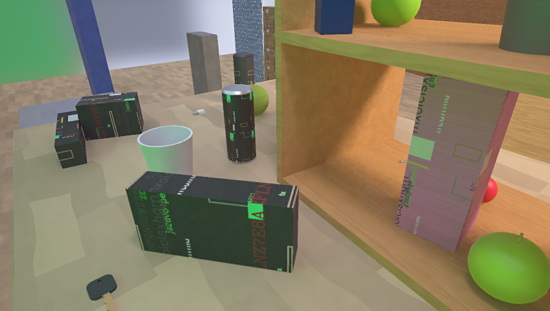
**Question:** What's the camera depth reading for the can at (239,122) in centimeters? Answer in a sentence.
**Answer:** The z-distance from the camera to the can at (239,122) is 54.1 cm.

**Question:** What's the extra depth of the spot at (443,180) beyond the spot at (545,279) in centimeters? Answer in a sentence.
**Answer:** Relative to the camera, the spot at (443,180) is deeper than the spot at (545,279) by 6.7 cm.

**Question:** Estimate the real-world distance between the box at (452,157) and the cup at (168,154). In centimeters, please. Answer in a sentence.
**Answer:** Between the box at (452,157) and the cup at (168,154), the distance is 34.8 cm.

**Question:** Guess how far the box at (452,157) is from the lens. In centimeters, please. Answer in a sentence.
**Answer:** From where the picture was taken, the box at (452,157) is about 32.6 cm away.

